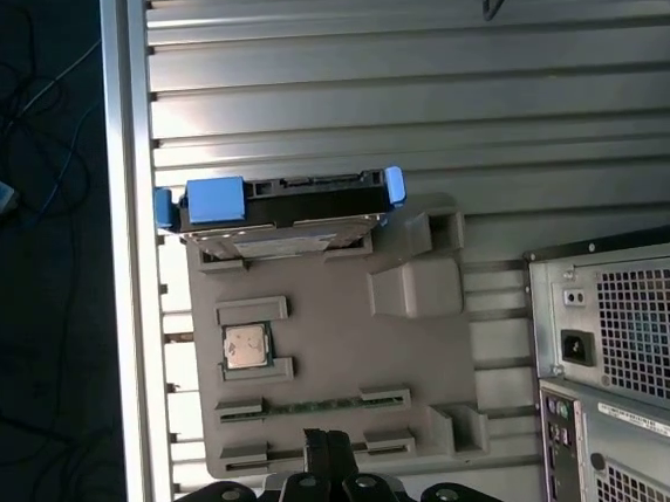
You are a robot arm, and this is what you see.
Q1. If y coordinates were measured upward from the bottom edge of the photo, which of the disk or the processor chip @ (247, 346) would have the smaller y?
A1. the processor chip

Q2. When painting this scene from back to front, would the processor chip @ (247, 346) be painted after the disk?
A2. no

